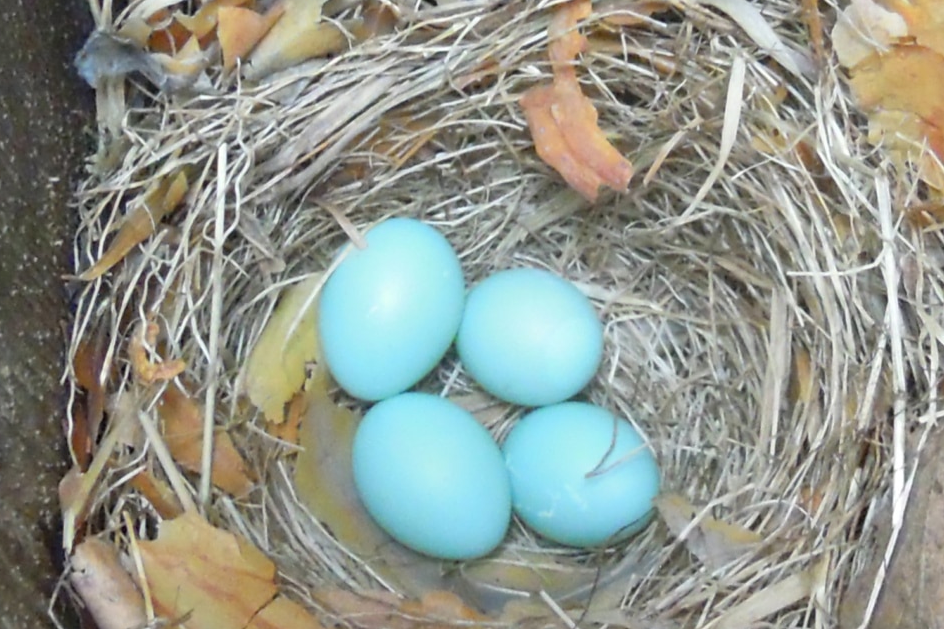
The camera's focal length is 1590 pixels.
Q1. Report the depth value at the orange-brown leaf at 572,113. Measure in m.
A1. approximately 0.189 m

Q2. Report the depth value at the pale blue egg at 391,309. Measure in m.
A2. approximately 0.185 m

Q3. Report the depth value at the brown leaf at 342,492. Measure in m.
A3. approximately 0.196 m

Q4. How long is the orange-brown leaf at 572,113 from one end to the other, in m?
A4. approximately 0.023 m

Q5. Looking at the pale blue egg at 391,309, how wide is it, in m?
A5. approximately 0.016 m

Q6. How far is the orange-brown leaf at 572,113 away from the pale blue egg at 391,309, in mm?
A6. approximately 32 mm

